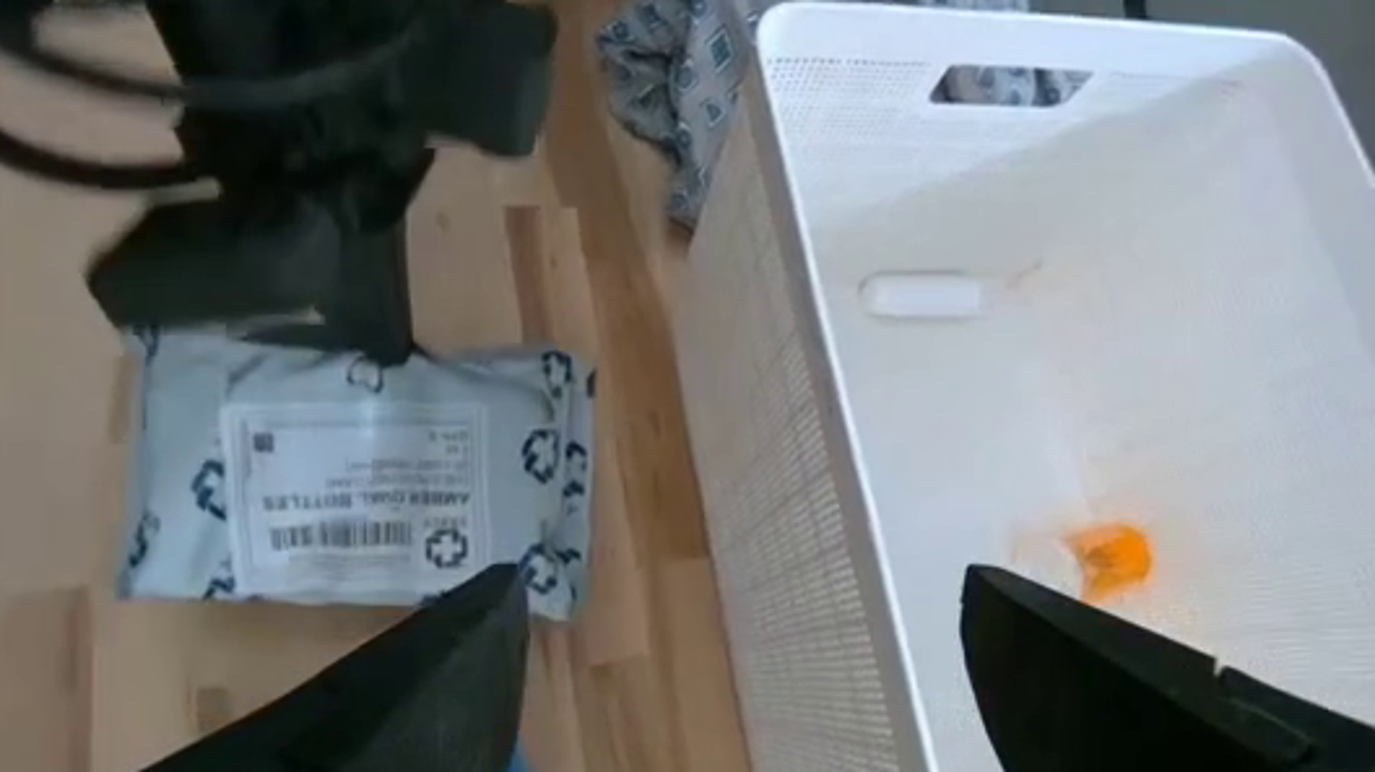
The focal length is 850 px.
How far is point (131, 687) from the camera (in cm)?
38.9
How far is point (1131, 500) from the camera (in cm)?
52.2
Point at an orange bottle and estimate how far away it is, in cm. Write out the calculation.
Position in the image: (1105, 554)
Opposite edges: (1103, 524), (1123, 591)
Size in pixels = sqrt((1123 - 1103)^2 + (591 - 524)^2) = 70 px
Physical size ≈ 4.2 cm
Distance = focal length * physical size / size in pixels = 850 * 4.2 / 70 = 51.0 cm
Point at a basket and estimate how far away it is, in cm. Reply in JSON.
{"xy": [1183, 323], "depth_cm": 47.9}
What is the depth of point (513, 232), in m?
0.51
